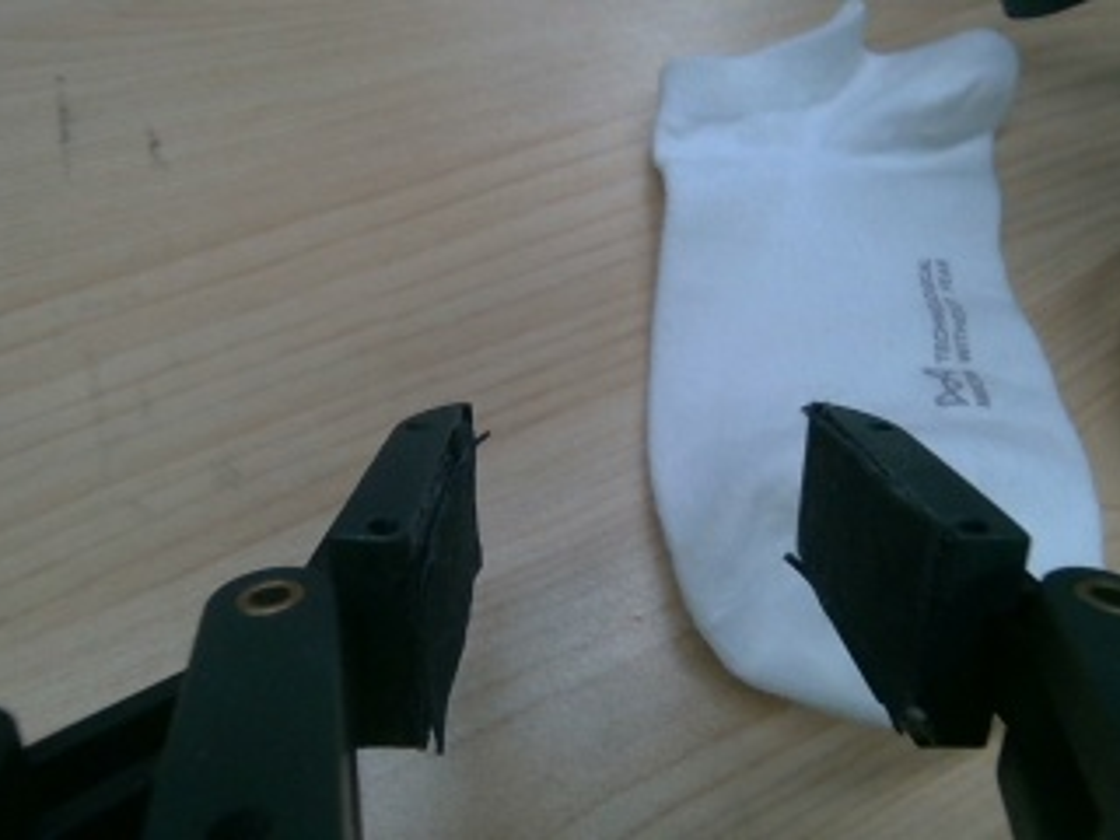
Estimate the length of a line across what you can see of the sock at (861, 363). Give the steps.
Actual span ≈ 8.3 cm
Opposite edges: (651, 402), (1030, 332)
Apparent span = √((1030 - 651)² + (402 - 332)²) = 385 px
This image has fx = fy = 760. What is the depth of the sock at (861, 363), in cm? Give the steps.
Depth = focal length · actual span / apparent span = 760 · 8.3 / 385 = 16.4 cm
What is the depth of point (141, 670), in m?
0.126
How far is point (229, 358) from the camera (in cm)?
15.8
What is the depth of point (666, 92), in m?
0.186
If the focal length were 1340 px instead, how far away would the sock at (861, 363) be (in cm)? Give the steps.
Depth = focal length · actual span / apparent span = 1340 · 8.3 / 385 = 28.9 cm
